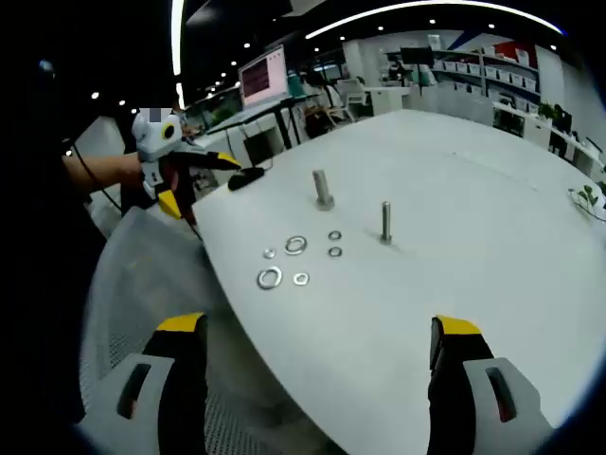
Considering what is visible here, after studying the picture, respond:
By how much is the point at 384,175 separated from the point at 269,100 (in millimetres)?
629

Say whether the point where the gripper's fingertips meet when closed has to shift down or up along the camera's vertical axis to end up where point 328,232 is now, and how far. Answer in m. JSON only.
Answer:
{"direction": "up", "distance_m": 0.060}

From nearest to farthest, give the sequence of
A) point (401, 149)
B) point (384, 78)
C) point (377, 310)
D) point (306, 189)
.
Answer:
point (377, 310), point (306, 189), point (401, 149), point (384, 78)

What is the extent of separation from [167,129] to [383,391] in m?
0.43

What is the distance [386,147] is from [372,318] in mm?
485

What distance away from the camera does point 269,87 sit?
0.67 m

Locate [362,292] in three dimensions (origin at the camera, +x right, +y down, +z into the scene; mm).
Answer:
(58, 68, 212)

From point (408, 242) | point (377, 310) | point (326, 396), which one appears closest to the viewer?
point (326, 396)

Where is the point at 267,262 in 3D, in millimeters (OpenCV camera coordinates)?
(-62, 44, 286)

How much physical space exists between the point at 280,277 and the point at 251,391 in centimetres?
15.0

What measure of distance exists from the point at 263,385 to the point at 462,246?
11.38 inches

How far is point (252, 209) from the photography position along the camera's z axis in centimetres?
41.4

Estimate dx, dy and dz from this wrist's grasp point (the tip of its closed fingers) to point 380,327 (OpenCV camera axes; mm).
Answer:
(66, 34, 50)

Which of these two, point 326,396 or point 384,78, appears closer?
point 326,396

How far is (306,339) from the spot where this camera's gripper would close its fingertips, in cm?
7.9

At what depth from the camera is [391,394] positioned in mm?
121

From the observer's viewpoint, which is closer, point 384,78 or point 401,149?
point 401,149

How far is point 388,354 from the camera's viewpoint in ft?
0.50

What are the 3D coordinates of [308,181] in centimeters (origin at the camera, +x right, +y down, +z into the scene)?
(-0.4, -11.3, 44.4)

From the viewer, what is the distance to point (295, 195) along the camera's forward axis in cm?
41.0

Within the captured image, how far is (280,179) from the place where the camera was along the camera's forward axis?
1.615 ft

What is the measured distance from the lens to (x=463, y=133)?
0.52m

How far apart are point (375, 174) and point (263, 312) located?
34.2 centimetres

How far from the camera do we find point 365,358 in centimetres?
15.6

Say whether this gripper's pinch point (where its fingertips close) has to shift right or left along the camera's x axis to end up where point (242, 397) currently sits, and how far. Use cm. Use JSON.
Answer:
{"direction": "left", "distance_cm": 7.0}

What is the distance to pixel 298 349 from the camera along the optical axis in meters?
0.18

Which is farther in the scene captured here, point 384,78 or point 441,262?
point 384,78
